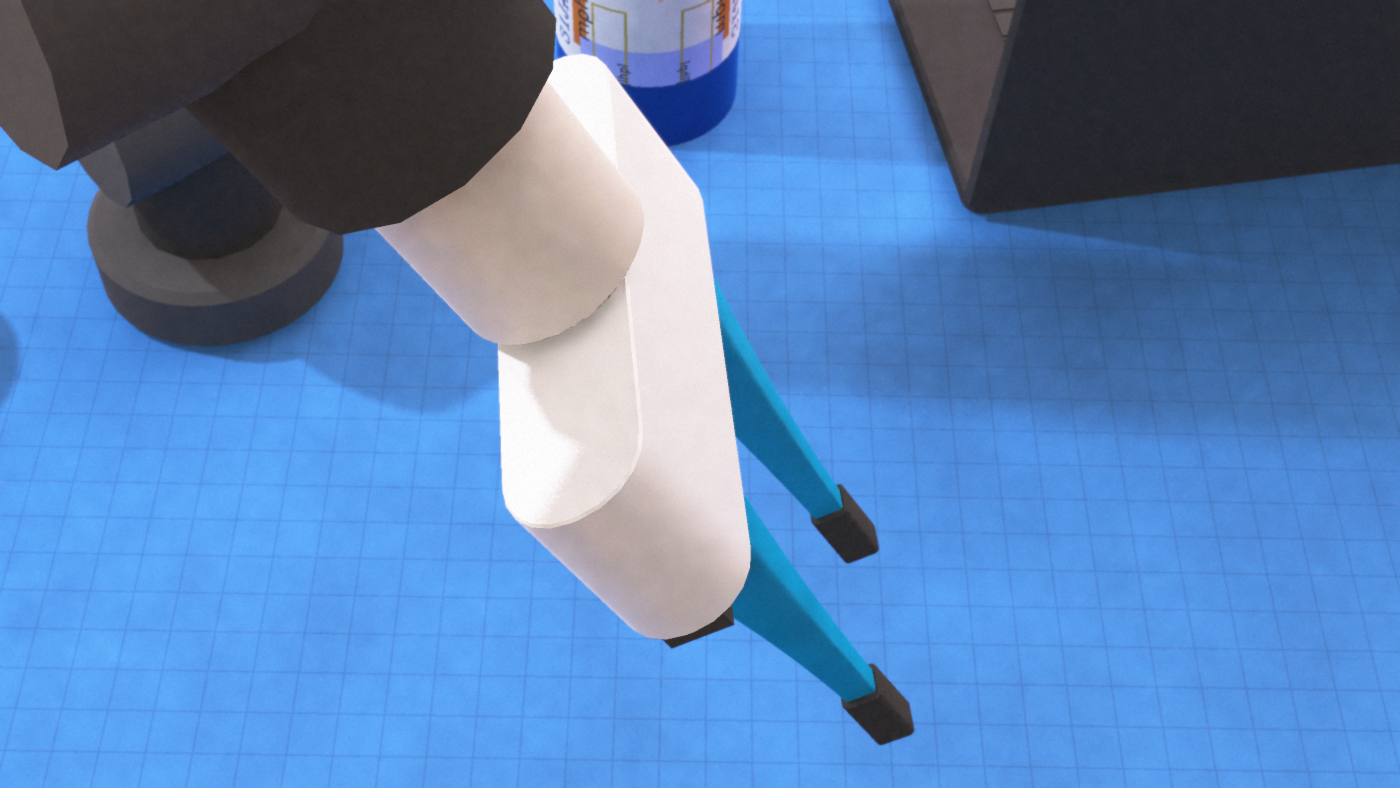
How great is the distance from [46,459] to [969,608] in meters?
0.386

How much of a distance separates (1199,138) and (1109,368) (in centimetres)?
12.0

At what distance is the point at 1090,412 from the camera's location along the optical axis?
0.811 metres

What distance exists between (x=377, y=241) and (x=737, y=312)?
169mm

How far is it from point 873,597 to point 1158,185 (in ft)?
0.875

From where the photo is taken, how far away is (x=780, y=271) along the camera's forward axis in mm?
857

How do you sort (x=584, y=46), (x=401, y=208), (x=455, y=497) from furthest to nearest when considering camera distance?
(x=584, y=46) → (x=455, y=497) → (x=401, y=208)

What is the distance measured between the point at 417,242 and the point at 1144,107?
1.774 feet

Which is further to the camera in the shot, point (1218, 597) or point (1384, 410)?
point (1384, 410)

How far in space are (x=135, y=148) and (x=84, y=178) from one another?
6.96 inches

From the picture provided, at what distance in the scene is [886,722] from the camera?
0.480 metres

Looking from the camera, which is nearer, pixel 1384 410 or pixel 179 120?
pixel 179 120

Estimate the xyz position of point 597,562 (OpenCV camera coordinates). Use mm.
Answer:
(-20, 32, 363)

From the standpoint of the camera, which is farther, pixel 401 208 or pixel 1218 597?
pixel 1218 597

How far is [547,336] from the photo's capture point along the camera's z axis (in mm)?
379

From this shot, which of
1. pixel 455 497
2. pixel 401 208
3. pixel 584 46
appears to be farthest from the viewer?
pixel 584 46

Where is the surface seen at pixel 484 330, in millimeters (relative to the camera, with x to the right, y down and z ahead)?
(-44, -13, 383)

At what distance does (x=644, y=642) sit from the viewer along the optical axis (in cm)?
73.7

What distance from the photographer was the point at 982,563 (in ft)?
2.503

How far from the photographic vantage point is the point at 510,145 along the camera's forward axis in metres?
0.350

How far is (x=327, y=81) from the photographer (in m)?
0.316

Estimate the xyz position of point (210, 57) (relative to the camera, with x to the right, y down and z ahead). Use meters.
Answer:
(-0.077, -0.053, 0.297)

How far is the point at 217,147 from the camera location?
2.465 ft
